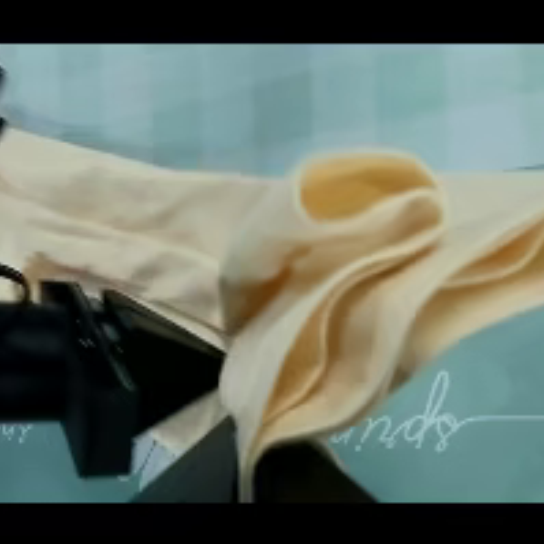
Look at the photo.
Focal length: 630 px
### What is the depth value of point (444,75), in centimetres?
It's about 36.9 cm away.

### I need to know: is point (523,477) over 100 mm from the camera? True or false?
True.

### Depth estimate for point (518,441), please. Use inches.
13.5 in, roughly.

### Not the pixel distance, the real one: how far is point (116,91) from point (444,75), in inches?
Around 9.0 in, point to point.

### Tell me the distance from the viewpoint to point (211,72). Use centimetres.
Its depth is about 42.7 cm.

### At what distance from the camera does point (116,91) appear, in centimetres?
45.6 cm.

